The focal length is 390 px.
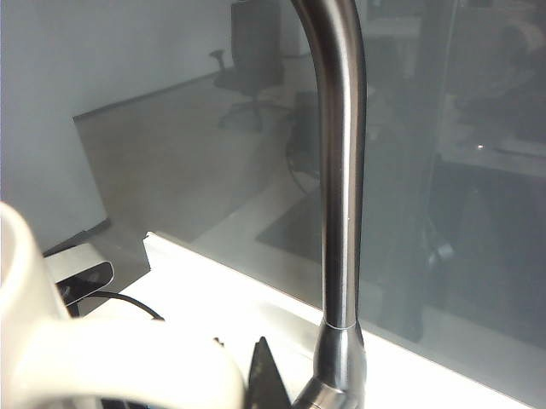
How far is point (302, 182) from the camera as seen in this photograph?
1.079 feet

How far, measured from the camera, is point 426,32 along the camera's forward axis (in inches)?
8.60

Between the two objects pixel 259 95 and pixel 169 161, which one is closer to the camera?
pixel 259 95

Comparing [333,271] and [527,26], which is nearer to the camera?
[527,26]

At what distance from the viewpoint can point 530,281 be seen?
0.821ft

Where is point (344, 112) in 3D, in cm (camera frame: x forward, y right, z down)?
(18.9, 3.2, -4.4)

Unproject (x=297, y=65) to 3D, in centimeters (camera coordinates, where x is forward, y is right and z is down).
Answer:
(28.0, 1.4, -9.9)

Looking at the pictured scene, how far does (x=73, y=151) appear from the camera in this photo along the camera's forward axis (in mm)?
576

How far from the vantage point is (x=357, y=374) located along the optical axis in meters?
0.27

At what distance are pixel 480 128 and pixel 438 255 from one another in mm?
98

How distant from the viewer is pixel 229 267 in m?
0.46

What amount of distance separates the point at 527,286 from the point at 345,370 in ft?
0.43

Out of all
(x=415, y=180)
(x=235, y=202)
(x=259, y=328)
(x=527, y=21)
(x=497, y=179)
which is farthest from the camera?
(x=259, y=328)

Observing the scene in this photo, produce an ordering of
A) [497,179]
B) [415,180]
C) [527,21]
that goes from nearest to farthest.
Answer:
[527,21], [497,179], [415,180]

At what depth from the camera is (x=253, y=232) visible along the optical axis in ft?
1.31

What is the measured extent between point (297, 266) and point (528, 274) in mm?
195

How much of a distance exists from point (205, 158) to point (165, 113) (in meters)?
0.06

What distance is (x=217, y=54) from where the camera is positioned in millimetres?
323

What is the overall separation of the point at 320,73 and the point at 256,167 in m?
0.18

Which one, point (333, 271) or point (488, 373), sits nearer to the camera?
point (333, 271)

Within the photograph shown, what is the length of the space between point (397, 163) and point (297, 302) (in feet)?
0.65

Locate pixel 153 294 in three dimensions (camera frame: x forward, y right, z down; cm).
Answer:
(52.1, -16.7, 12.2)

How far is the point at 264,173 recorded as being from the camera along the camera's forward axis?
0.35 meters
